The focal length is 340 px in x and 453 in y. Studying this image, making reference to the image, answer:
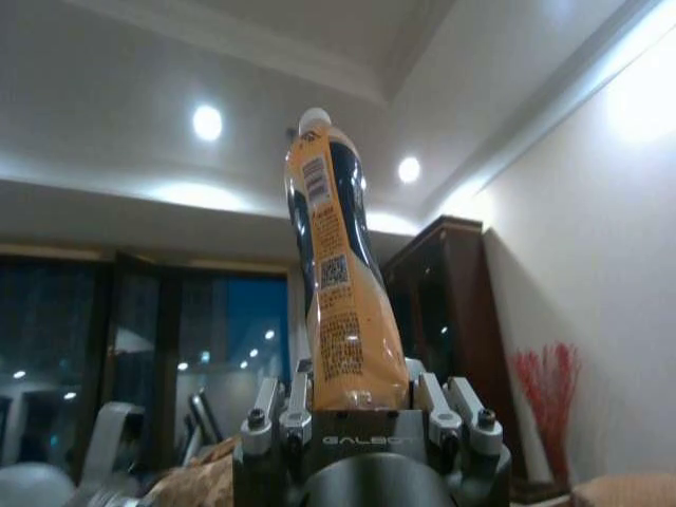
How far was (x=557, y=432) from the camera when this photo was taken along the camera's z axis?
6.535ft

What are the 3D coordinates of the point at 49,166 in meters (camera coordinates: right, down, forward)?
(-2.100, -0.504, 2.461)

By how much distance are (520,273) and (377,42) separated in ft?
5.16

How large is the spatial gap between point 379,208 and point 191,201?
169.4cm

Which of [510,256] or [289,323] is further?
[289,323]

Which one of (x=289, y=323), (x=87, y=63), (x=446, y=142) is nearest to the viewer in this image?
(x=87, y=63)

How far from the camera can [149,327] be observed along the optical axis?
3313 mm

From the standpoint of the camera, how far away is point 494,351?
2.51 meters

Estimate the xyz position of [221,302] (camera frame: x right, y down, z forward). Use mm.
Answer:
(-1263, 343, 3641)

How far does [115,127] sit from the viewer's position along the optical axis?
7.705 feet

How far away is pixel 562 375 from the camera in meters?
2.07

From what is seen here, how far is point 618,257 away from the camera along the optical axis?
1923 millimetres

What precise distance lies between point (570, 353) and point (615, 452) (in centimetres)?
44.3

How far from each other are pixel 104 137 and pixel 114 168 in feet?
0.84

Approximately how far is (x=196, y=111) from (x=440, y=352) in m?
2.16

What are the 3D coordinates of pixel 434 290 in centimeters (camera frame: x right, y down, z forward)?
(73.7, 18.4, 268.2)

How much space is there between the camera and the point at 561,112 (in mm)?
2260

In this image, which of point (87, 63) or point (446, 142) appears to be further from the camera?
point (446, 142)

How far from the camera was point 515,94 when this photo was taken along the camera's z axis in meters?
2.39

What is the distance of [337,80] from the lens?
2.22 m

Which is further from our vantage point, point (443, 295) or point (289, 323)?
point (289, 323)

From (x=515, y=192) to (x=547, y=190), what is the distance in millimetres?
249

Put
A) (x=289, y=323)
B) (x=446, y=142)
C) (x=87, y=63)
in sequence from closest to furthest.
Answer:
1. (x=87, y=63)
2. (x=446, y=142)
3. (x=289, y=323)
